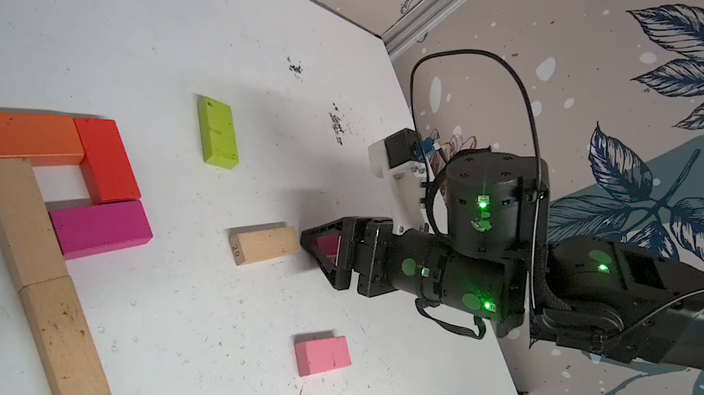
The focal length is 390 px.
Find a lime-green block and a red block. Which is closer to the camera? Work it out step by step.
Lime-green block: at (214, 113), depth: about 37.5 cm
Red block: at (106, 169), depth: about 27.9 cm
Comparison: 27.9 < 37.5
Answer: red block
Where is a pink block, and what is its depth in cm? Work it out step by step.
Pixel: (95, 229)
Endpoints: (97, 204), (106, 251)
Size in pixels = sqrt((106 - 97)^2 + (251 - 204)^2) = 48 px
True size: about 3.1 cm
Depth = focal length * true size / size in pixels = 390 * 3.1 / 48 = 25.2 cm
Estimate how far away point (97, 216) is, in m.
0.265
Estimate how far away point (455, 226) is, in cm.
29.7
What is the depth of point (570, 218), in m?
0.664
